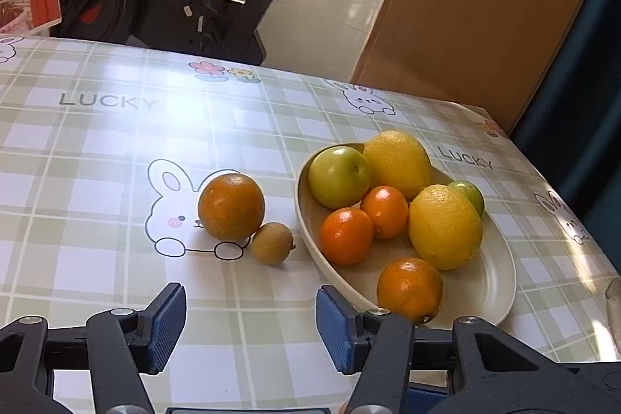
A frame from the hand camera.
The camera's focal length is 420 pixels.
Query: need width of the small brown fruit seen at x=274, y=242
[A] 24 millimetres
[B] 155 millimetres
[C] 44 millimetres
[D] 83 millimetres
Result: [A]
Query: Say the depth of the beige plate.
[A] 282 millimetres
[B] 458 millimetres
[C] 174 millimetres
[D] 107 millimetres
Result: [A]
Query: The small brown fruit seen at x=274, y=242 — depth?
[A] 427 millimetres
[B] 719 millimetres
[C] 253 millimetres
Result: [C]
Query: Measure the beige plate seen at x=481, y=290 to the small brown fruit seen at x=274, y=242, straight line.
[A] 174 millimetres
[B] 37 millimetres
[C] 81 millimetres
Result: [A]
